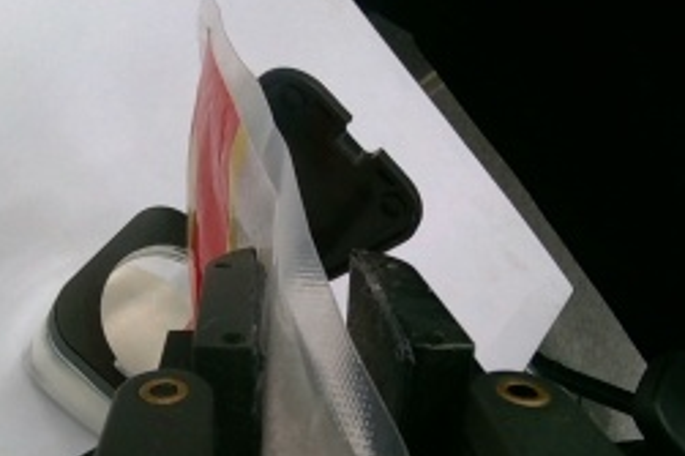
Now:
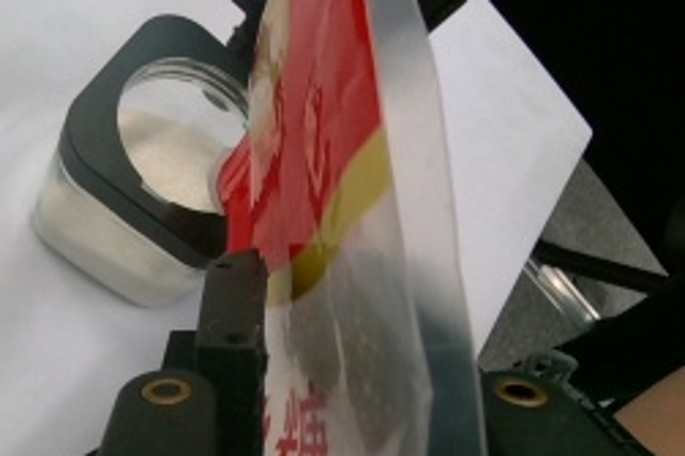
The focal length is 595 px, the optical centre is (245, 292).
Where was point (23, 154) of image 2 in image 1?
[26, 294]
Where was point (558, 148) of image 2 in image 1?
[538, 303]
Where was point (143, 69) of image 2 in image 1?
[132, 254]
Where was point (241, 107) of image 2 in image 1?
hidden
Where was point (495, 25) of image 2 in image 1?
[483, 186]
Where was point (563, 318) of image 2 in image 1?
hidden
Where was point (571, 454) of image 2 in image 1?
on the gripper
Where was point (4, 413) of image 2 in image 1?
out of view
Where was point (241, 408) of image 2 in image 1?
on the gripper
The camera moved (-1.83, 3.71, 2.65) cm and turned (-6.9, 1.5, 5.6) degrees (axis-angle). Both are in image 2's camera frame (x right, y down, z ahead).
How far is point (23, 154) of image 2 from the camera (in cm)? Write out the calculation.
In image 1: (26, 294)
Lens distortion: small
Without the rotation = (26, 294) rotated by (6.9, -1.5, -5.6) degrees = (5, 244)
Disparity in y = 244 − 154 = 90 px
Pixels from centre = 244 − 292 = -48 px
Depth = (focal length × move down − pixels from centre × move ahead) / disparity = (595 × 3.71 − (-48) × 2.65) / 90 = (2207.45 − (-127.2)) / 90 = 2334.65 / 90 = 25.9 cm
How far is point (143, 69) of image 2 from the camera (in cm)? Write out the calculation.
In image 1: (132, 254)
Lens distortion: small
Without the rotation = (132, 254) rotated by (6.9, -1.5, -5.6) degrees = (107, 193)
Disparity in y = 193 − 69 = 124 px
Pixels from centre = 193 − 292 = -99 px
Depth = (focal length × move down − pixels from centre × move ahead) / disparity = (595 × 3.71 − (-99) × 2.65) / 124 = (2207.45 − (-262.35)) / 124 = 2469.8 / 124 = 19.9 cm
